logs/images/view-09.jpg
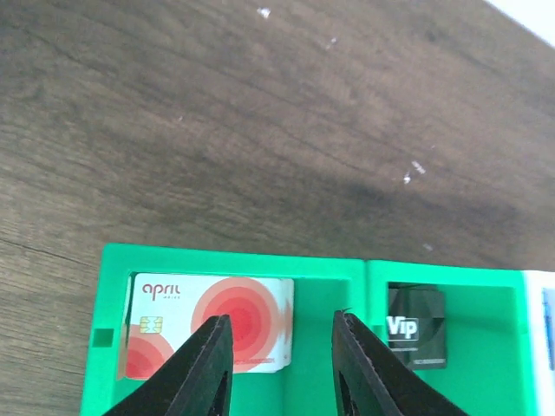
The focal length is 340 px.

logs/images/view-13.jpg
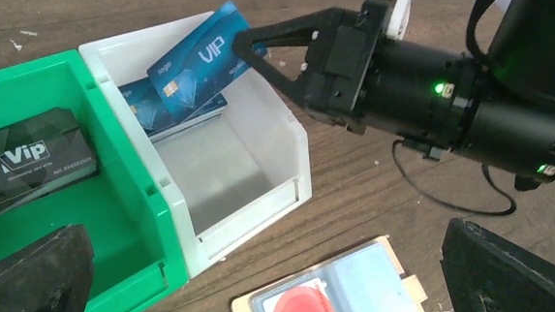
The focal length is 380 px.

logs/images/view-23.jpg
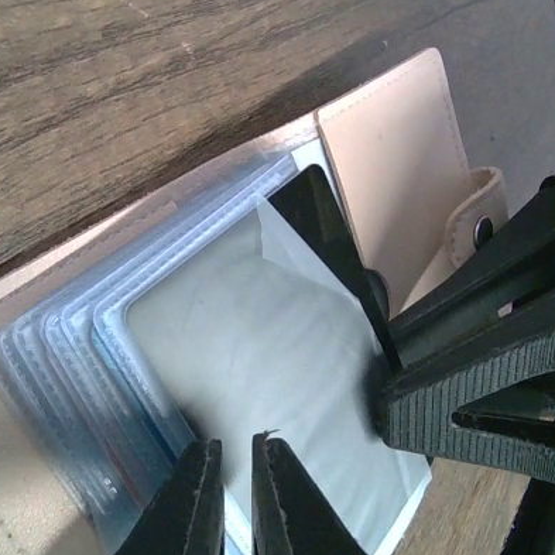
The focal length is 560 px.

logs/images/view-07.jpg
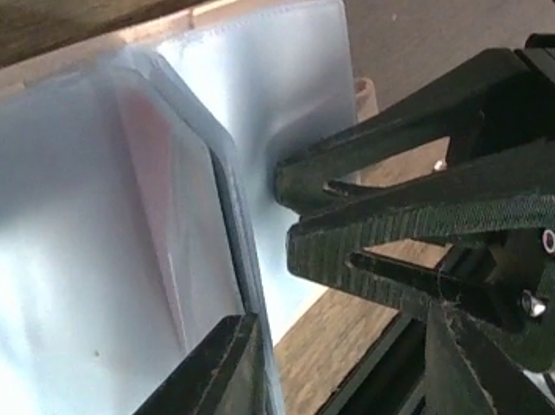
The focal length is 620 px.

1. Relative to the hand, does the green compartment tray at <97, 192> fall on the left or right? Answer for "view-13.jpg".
left
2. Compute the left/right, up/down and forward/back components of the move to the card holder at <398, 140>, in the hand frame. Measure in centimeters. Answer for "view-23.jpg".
right: 4.5; up: 4.0; forward: 8.3
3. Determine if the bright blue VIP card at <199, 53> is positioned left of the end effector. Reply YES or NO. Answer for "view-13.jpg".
YES.
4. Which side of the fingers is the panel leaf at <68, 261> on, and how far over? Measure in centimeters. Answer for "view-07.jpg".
left: 5.7
